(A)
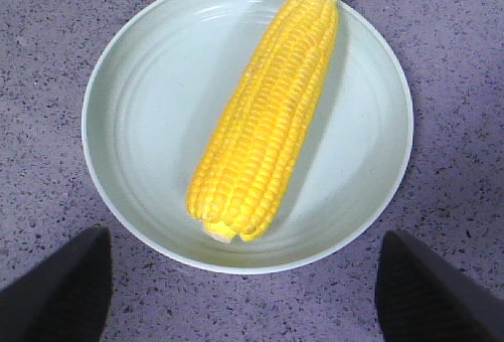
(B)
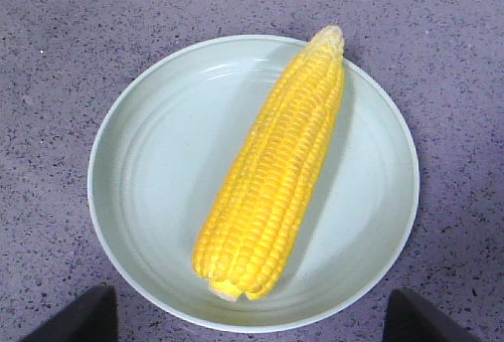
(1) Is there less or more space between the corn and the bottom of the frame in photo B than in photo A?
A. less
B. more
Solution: A
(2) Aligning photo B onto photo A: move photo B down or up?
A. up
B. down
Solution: A
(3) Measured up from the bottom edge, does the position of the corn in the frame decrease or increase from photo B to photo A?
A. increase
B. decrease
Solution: A
